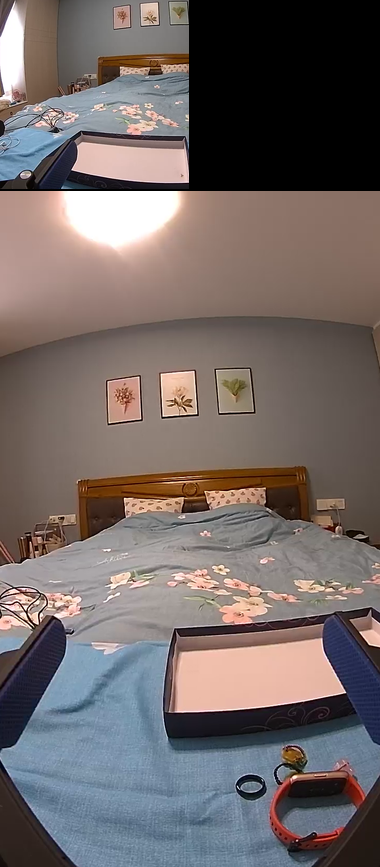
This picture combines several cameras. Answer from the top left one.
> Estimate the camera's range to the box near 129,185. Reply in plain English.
Its depth is about 0.24 m.
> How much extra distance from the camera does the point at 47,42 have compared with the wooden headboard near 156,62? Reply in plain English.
Close to 0.68 m.
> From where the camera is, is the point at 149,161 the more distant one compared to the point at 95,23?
Nope
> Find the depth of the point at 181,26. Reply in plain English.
Maybe 2.01 m.
